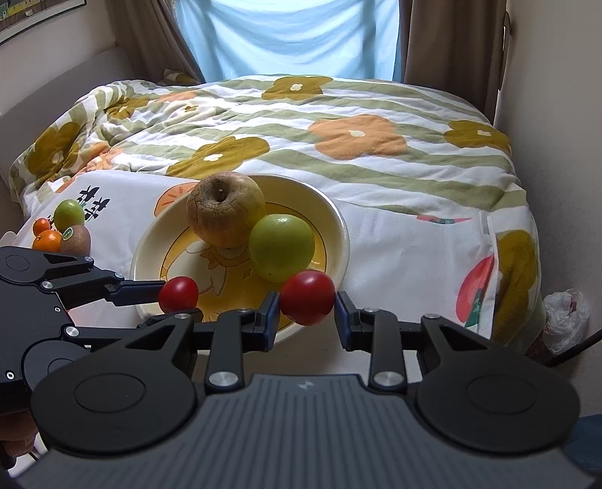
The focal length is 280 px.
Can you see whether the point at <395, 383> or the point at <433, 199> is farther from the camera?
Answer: the point at <433, 199>
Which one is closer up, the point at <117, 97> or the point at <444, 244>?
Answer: the point at <444, 244>
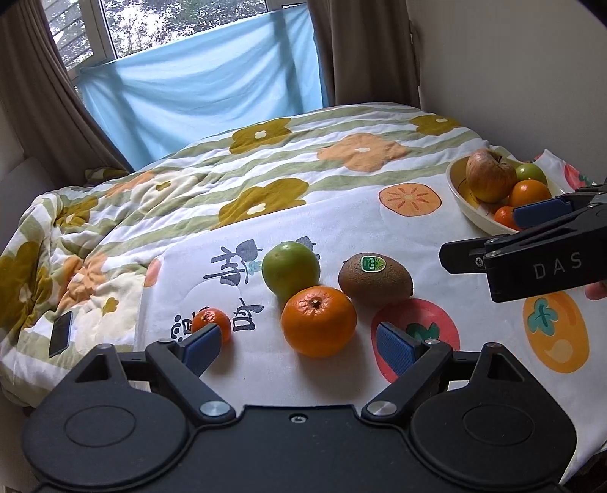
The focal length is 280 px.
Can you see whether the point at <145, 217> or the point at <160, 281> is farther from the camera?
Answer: the point at <145, 217>
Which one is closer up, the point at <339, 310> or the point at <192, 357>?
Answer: the point at <192, 357>
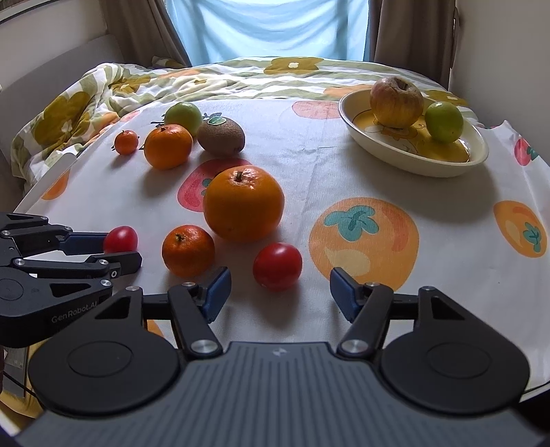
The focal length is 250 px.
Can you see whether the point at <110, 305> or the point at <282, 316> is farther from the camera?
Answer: the point at <282, 316>
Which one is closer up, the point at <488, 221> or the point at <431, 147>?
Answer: the point at <488, 221>
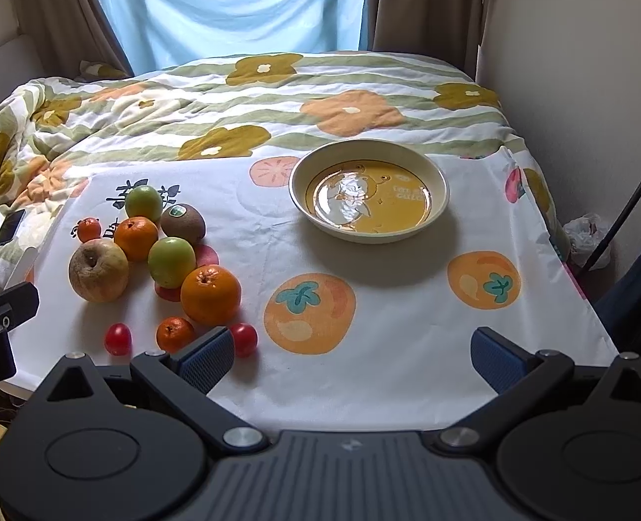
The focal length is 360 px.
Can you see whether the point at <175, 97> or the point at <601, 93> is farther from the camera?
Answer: the point at <175, 97>
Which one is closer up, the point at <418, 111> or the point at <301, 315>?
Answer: the point at <301, 315>
